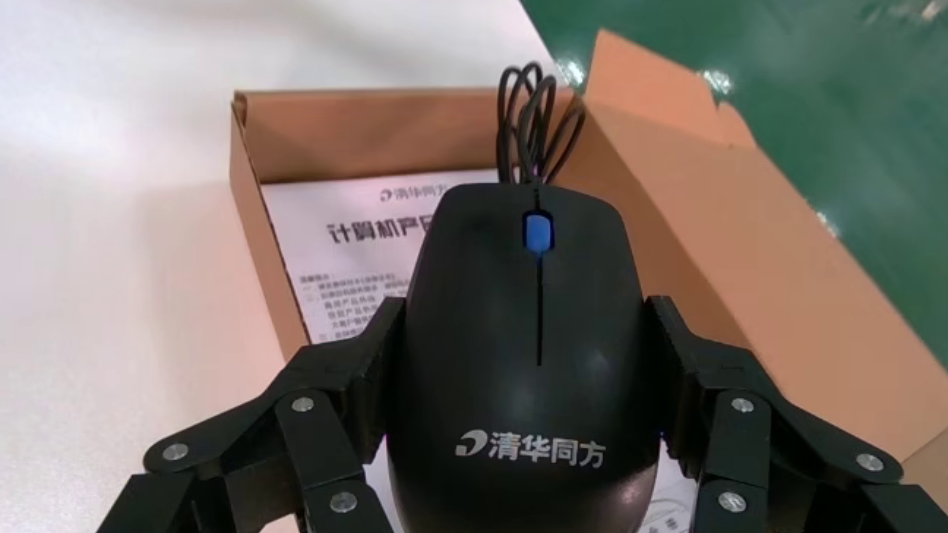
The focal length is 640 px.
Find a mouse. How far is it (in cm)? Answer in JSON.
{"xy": [528, 382], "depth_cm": 12.5}
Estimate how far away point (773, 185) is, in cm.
43.0
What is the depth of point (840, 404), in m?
0.284
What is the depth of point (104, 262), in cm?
24.9
